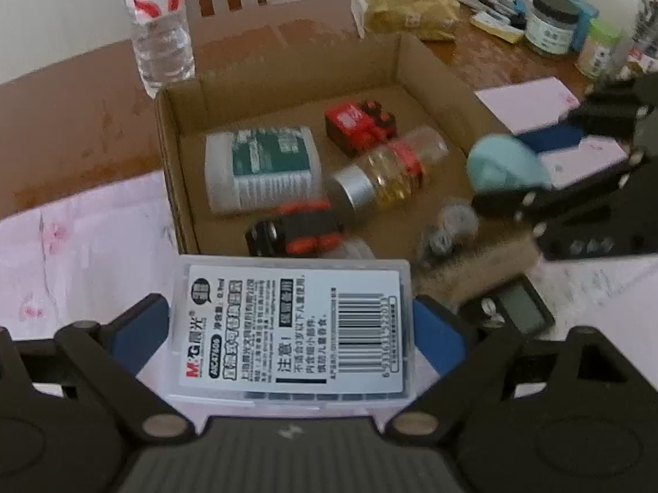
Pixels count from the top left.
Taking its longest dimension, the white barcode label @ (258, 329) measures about 0.073 metres.
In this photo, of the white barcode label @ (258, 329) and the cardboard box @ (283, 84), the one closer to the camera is the white barcode label.
